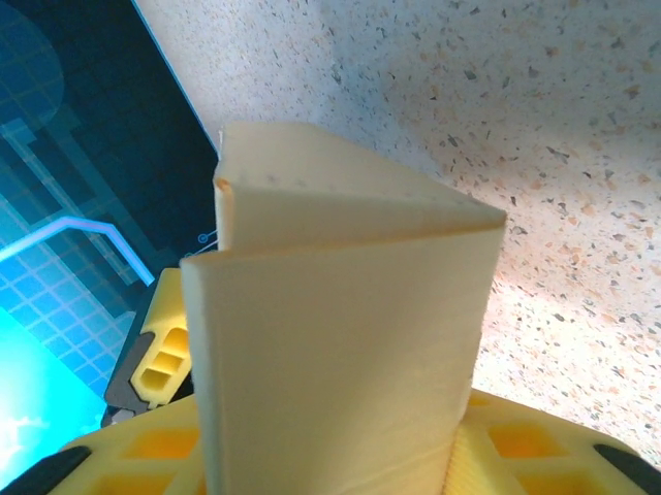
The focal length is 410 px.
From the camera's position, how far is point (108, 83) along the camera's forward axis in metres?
0.60

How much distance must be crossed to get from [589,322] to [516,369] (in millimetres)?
68

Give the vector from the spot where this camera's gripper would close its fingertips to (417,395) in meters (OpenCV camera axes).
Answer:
(0.012, -0.012, -0.030)

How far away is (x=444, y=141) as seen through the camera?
0.14m

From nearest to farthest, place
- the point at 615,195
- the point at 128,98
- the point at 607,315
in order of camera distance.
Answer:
the point at 615,195 < the point at 607,315 < the point at 128,98

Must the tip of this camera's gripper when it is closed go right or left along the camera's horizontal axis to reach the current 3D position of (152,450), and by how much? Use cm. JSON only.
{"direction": "left", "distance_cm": 3.3}

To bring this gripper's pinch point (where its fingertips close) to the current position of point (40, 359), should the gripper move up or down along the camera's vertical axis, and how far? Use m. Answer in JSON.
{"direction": "down", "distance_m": 0.148}

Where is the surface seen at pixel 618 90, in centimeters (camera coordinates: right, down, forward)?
(6.2, -3.5, 8.6)

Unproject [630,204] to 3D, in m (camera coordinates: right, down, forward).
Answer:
(0.073, -0.012, 0.098)

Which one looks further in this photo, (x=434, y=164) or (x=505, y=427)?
(x=434, y=164)

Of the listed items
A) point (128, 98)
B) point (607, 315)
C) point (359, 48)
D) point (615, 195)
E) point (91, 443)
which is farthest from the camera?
point (128, 98)

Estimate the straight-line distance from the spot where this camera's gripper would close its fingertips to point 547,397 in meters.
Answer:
0.14

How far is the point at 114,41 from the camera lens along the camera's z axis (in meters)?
0.59

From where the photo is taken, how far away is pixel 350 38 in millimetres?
159

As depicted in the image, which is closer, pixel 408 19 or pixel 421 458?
pixel 421 458

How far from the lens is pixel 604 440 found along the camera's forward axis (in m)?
0.06

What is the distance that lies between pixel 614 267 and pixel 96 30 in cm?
70.1

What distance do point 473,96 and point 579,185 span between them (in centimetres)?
4.0

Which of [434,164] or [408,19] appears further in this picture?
[434,164]

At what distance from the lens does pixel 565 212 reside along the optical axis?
4.60 inches

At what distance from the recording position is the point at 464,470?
0.205 ft

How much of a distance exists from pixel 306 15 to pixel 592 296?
16.0 centimetres

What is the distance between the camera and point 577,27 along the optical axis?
0.09 m

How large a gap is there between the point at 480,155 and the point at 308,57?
10.9 cm

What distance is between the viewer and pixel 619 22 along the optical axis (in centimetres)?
7.9

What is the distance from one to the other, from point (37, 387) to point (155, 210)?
363 millimetres

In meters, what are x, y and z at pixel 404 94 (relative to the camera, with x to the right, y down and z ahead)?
(0.027, -0.059, 0.150)
